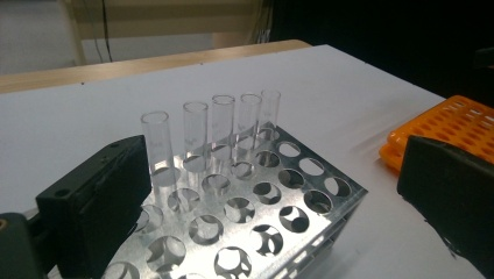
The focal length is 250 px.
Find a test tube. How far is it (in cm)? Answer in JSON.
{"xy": [195, 107], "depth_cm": 16.0}
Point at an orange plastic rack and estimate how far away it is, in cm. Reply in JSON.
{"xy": [457, 123], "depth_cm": 34.2}
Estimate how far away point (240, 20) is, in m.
1.822
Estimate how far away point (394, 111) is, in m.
0.444
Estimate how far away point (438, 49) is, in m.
0.997
